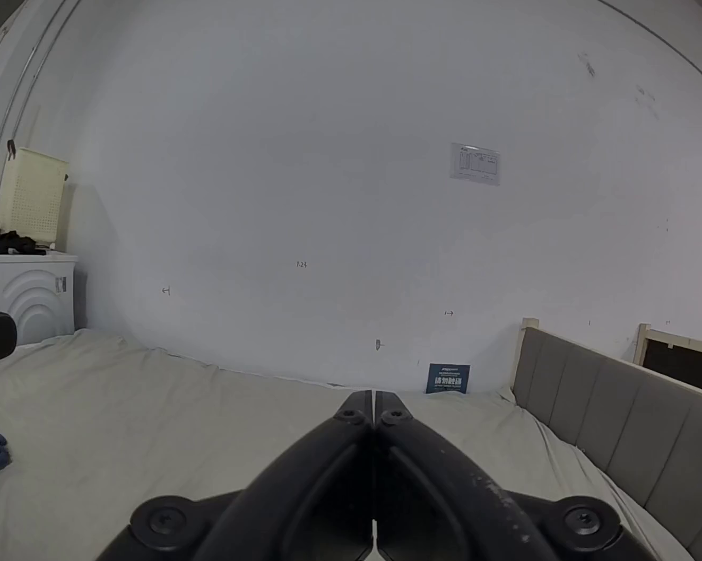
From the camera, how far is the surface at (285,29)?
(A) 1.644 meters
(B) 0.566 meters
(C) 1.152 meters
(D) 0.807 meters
C
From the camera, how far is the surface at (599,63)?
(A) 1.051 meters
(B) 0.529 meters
A
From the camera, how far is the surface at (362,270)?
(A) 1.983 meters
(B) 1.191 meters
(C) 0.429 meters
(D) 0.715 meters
B
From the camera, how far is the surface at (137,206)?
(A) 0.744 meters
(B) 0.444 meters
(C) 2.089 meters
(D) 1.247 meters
D
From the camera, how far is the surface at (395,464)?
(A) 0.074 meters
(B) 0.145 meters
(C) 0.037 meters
A
